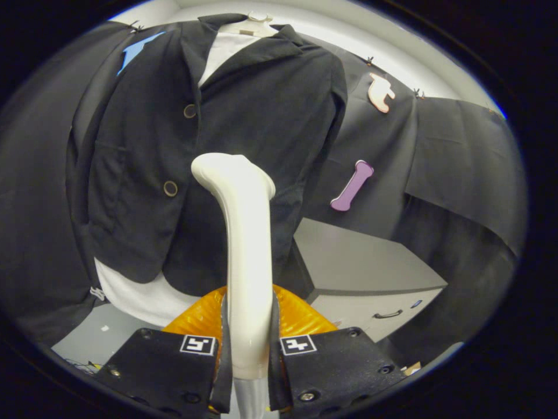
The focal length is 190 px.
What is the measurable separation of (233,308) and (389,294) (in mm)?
316

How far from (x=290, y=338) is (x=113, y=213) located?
0.937 feet

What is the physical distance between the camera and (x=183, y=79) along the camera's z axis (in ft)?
0.54

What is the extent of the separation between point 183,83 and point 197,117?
0.07 meters

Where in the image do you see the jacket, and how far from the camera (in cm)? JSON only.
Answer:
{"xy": [235, 134], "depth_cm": 21.8}

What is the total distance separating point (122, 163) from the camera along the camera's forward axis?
0.18 m

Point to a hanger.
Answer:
[256, 21]

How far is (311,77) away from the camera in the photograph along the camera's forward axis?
22.9 centimetres

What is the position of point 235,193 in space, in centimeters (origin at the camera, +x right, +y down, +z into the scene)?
(-3.2, -1.4, 13.5)

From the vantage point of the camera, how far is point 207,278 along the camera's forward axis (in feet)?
0.80

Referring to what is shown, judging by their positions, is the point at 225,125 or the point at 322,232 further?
the point at 322,232

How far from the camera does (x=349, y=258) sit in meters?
0.37

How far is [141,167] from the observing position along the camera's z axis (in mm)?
190

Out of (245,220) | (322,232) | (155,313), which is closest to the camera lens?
(245,220)

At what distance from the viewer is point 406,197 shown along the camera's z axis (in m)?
0.90

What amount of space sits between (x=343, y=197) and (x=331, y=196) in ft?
0.23

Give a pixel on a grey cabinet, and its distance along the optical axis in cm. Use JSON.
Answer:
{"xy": [364, 273], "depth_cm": 31.8}

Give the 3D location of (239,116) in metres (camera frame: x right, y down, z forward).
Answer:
(-0.047, -0.139, 0.213)

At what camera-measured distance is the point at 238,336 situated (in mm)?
84

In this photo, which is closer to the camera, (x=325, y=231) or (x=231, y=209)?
(x=231, y=209)

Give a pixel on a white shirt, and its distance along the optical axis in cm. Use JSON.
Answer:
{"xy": [139, 293], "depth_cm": 23.9}

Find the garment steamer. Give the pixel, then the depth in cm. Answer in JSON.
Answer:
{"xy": [243, 244], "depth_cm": 12.0}
